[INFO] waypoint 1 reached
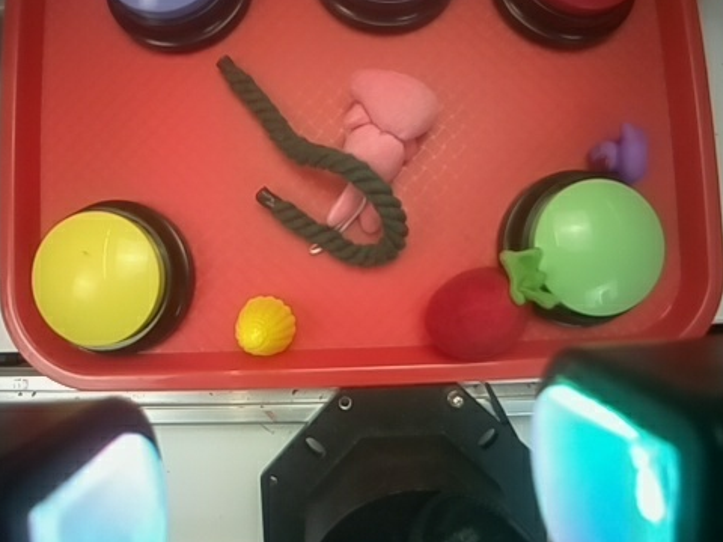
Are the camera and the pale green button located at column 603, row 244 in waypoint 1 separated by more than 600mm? no
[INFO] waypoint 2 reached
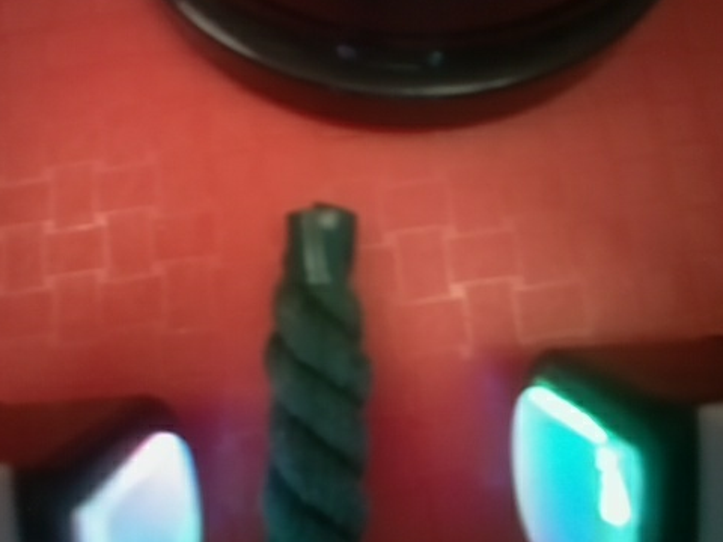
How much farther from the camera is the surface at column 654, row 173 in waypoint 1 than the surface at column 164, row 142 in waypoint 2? 221mm
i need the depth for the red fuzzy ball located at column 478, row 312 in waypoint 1 265mm
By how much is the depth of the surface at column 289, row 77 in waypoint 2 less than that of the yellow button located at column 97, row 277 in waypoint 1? 182mm
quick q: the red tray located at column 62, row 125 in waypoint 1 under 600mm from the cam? yes
